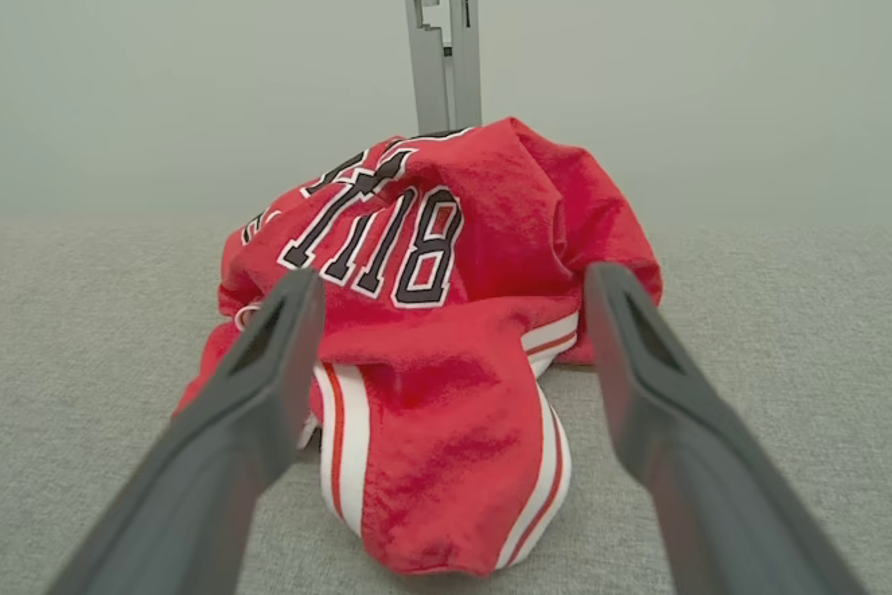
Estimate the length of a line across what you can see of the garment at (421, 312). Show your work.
Real size ≈ 17.6 cm
Edge pixels: (330, 508), (512, 120)
Size in the image = √((512 - 330)² + (508 - 120)²) = 429 px
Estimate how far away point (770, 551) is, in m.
0.063
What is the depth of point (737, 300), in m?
0.377
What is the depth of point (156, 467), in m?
0.070
